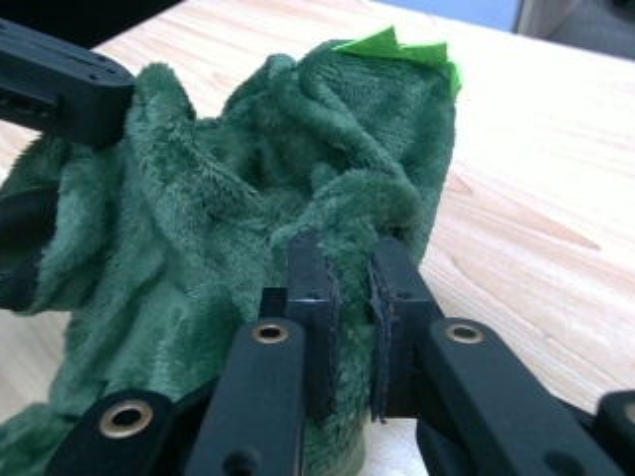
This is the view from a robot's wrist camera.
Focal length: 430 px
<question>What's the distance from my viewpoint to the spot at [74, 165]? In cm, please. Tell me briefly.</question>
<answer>Estimated at 13 cm.</answer>
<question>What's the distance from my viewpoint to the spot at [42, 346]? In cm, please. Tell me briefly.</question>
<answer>Estimated at 22 cm.</answer>
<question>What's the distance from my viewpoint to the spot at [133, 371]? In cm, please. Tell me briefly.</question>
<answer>Estimated at 12 cm.</answer>
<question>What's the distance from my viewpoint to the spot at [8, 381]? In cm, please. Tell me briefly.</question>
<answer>Estimated at 21 cm.</answer>
